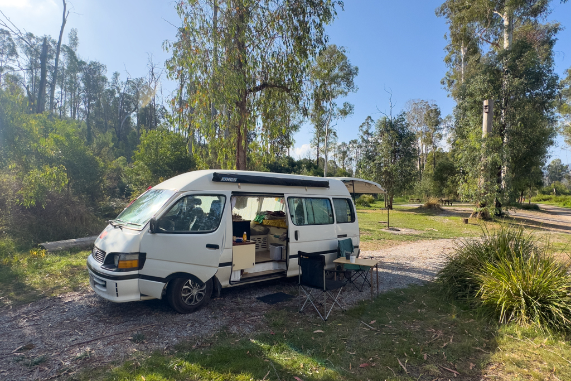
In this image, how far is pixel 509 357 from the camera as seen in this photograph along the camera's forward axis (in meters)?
3.99

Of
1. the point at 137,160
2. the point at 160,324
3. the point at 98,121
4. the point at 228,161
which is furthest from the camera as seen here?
the point at 98,121

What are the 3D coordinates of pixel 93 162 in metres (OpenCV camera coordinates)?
(-9.41, -1.40, 15.48)

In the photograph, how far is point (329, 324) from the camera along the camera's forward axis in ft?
15.9

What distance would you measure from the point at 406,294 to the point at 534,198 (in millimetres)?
62591

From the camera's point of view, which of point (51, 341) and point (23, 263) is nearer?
point (51, 341)

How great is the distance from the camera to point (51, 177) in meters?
10.2

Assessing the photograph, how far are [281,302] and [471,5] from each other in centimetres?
2766

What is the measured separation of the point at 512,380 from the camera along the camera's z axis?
11.6 feet

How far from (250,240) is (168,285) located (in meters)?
2.60

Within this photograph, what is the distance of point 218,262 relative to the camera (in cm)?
518

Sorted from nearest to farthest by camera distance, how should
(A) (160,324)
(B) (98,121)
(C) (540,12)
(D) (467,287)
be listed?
(A) (160,324) < (D) (467,287) < (C) (540,12) < (B) (98,121)

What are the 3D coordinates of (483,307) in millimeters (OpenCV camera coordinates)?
(3279, 1942, 5230)

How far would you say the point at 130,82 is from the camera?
160ft

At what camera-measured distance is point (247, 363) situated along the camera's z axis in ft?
11.9

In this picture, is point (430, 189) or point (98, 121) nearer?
point (430, 189)

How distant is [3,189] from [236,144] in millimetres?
7880

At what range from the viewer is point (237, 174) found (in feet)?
18.5

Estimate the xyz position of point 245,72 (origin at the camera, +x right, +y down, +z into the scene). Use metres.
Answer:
(-1.11, -3.24, 8.69)

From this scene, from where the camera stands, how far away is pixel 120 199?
19.4m

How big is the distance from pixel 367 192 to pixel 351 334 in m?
6.79

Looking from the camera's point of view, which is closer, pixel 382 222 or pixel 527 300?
pixel 527 300

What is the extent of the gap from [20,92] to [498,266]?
45.6 feet
